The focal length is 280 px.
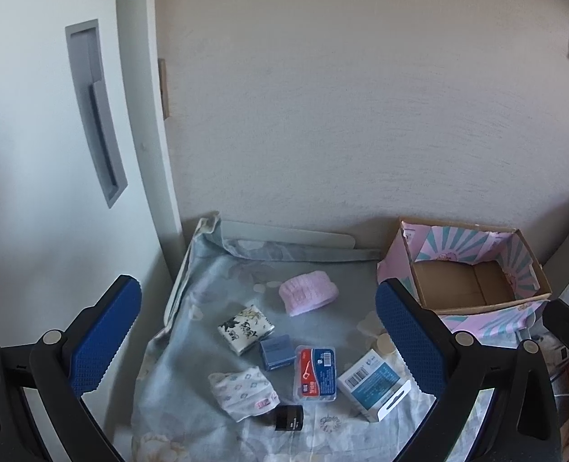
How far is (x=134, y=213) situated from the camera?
37.9 cm

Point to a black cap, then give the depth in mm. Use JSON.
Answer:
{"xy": [289, 417], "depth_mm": 289}

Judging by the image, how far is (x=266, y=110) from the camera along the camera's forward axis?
33.7cm

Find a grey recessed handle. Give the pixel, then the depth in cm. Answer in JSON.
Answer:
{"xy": [95, 113], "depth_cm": 24.8}

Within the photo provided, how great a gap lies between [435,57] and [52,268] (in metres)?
0.511

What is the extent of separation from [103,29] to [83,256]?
0.896 ft

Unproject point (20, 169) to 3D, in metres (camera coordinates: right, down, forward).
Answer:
(-0.228, -0.047, 0.158)

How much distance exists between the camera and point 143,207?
0.400m

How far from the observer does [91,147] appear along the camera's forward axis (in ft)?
0.843

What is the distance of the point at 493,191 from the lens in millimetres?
407

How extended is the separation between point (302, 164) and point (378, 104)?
13.7cm

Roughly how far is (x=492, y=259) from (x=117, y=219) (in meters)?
0.712

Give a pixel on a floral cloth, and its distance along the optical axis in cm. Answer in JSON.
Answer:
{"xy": [213, 434], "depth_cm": 27.2}

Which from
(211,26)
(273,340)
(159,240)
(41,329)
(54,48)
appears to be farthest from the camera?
(159,240)

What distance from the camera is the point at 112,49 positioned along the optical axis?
234 millimetres

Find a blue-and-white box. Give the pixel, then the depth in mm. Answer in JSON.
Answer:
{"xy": [374, 384], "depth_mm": 327}

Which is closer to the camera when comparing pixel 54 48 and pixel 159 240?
pixel 54 48

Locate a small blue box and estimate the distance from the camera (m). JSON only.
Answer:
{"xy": [275, 352], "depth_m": 0.349}

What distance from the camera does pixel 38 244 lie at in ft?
0.636

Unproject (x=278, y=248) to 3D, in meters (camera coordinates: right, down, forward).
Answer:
(-0.010, 0.031, 0.491)

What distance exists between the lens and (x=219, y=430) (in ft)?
0.911

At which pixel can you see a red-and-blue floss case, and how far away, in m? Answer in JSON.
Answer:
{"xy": [315, 373], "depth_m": 0.341}

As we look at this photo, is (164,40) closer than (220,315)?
Yes
